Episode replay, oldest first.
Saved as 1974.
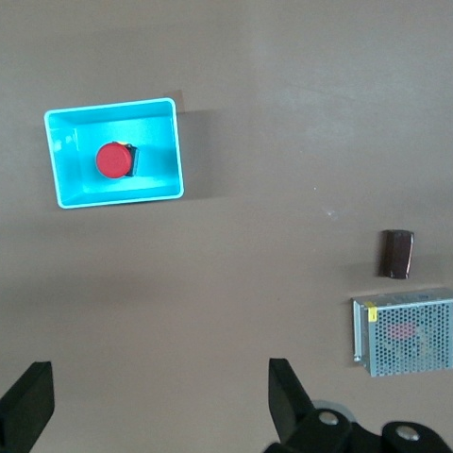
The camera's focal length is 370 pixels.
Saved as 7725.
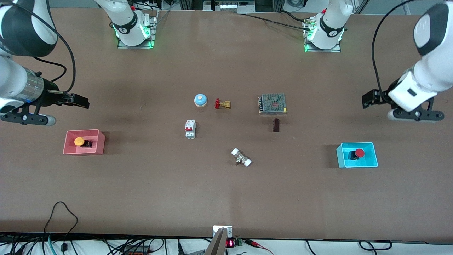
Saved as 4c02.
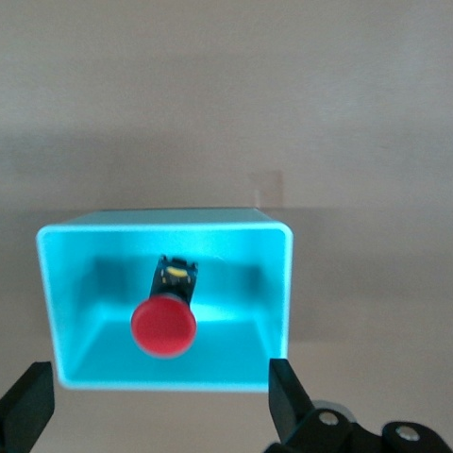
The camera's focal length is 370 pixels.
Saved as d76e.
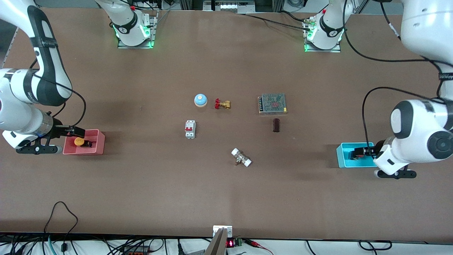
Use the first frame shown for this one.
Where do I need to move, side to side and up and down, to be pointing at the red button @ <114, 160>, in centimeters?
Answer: Left 6.7 cm, up 11.7 cm
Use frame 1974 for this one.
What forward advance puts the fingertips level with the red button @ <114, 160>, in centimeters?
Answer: About 24.1 cm
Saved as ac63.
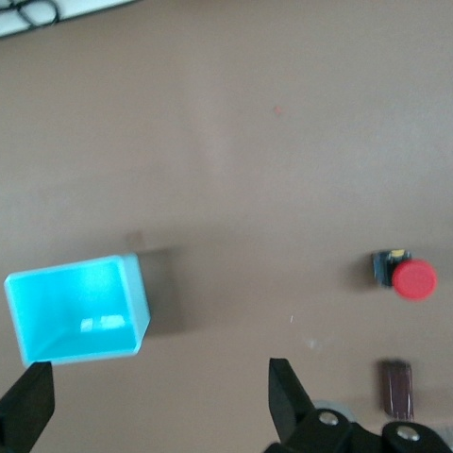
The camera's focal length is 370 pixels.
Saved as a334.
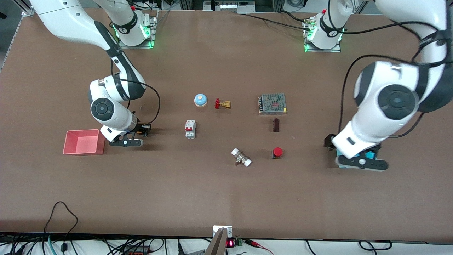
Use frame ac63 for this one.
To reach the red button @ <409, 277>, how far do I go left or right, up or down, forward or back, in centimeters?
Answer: Right 22.0 cm, up 0.2 cm, forward 17.9 cm
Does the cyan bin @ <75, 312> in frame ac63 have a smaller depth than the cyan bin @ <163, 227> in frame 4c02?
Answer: No
